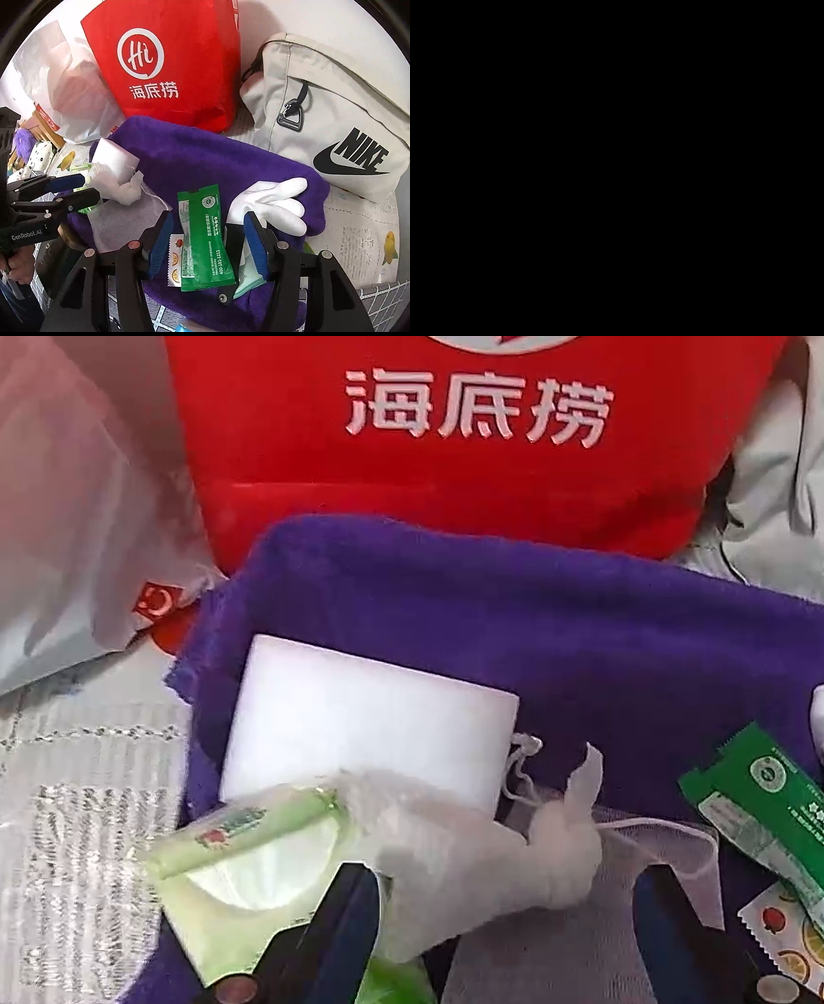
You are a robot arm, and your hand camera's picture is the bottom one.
Looking at this photo, is the purple towel @ x=517, y=631 or the spot at x=207, y=381 farther from where the picture was taken?
The purple towel @ x=517, y=631.
Quick one: depth of the spot at x=438, y=659 (cm)? Write numbers in words.
Twenty-three centimetres.
Where along the depth axis is the spot at x=414, y=416, counting from the camera (cm)? Write numbers in words.
Twenty centimetres.
Tell me the distance from the viewpoint to the spot at x=368, y=720. Use cm. Write numbers in words.
Sixteen centimetres.
The purple towel @ x=517, y=631 is how far from the spot at x=785, y=671 (cm)? Write numbers in words.
Fourteen centimetres.
Is the spot at x=804, y=889 more distant from the camera than 30 centimetres?
No.
